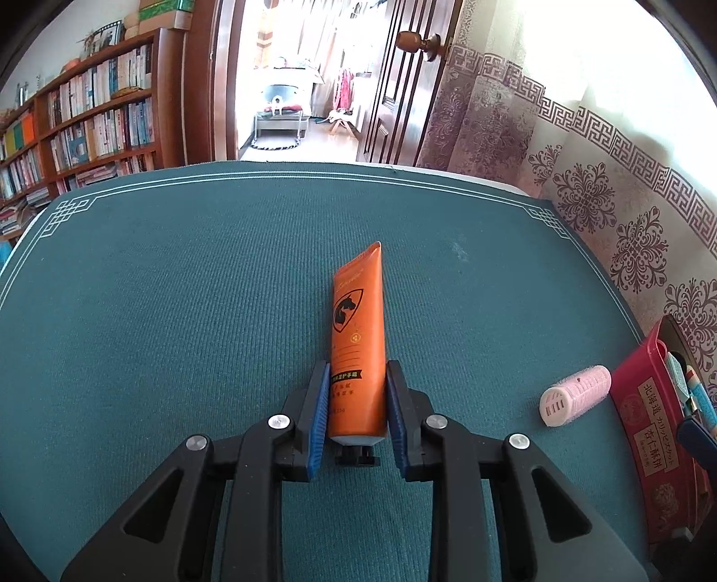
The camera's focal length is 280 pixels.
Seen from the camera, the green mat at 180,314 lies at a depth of 5.3 inches.
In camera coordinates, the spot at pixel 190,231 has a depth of 7.1 inches.
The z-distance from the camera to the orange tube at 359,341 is 4.6 inches.
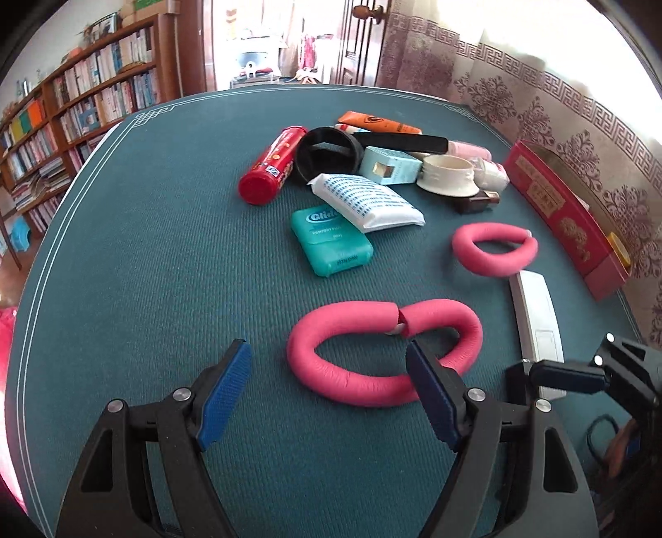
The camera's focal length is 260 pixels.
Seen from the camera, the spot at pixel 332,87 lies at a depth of 15.2 inches.
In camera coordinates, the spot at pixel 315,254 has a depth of 5.8 inches.
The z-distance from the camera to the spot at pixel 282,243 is 6.5 inches.
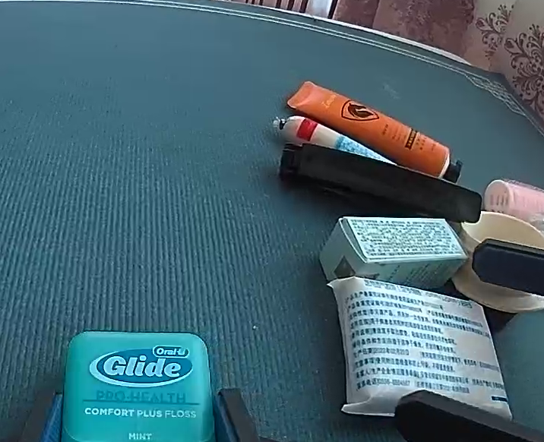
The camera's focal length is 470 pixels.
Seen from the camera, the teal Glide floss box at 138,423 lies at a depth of 4.0 inches.
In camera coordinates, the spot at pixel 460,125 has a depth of 15.0 inches.
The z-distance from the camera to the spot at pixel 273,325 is 6.5 inches.
